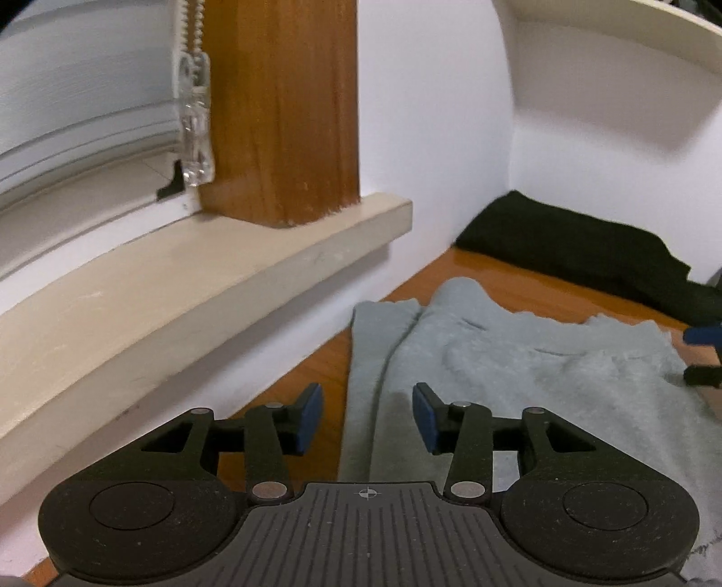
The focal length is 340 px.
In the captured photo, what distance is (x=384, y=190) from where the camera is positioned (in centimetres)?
31.1

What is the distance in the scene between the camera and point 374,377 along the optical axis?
0.223 meters

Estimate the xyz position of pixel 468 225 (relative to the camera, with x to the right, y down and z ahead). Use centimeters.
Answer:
(14.9, -11.5, 49.7)

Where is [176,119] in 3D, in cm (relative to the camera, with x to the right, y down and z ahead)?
(-13.1, -12.3, 17.8)

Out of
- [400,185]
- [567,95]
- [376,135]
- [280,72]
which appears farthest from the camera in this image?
[567,95]

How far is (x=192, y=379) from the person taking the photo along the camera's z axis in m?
0.190

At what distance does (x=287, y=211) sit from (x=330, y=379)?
0.126 m

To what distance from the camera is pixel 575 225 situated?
521mm

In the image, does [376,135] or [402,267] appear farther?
[402,267]

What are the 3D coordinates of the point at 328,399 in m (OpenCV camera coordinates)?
(-0.030, 0.069, 0.233)

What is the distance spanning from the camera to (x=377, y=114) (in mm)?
266

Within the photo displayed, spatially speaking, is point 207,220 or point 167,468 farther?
point 207,220

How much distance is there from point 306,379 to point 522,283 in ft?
0.930

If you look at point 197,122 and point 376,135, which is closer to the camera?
point 197,122

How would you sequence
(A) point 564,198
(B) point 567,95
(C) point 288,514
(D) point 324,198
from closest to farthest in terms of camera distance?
(C) point 288,514 < (D) point 324,198 < (B) point 567,95 < (A) point 564,198

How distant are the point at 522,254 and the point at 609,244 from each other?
0.666 feet

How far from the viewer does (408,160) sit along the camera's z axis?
329 millimetres

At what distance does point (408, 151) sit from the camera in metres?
0.325

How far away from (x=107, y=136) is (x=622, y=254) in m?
0.636

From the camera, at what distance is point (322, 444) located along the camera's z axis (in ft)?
0.655

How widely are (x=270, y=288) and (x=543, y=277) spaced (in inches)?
14.01

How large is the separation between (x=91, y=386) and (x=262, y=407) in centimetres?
7.9

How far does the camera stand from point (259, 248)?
0.617 ft
